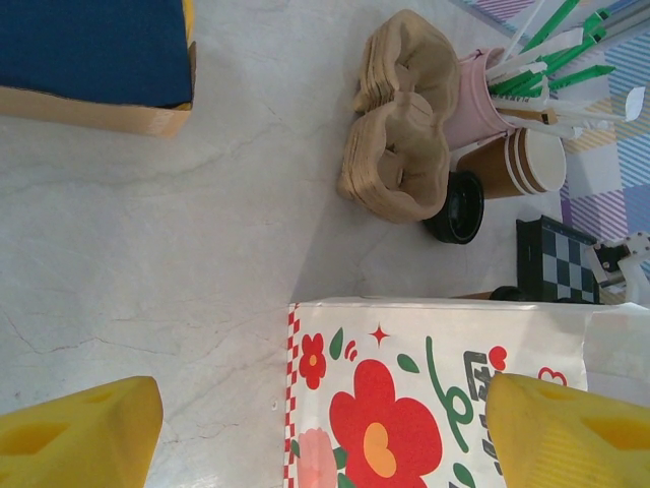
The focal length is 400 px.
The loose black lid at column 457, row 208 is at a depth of 510 mm.
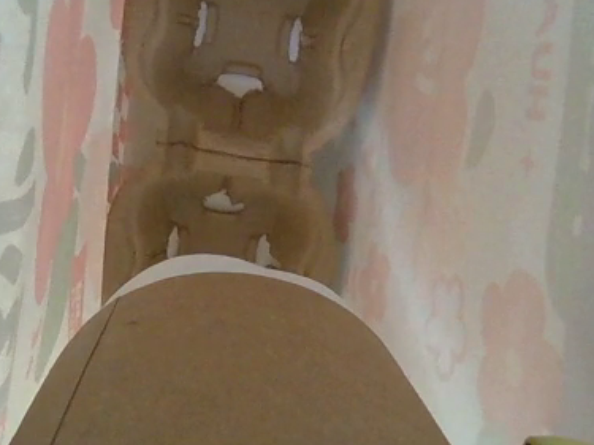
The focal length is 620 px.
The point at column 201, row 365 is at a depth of 77 mm.
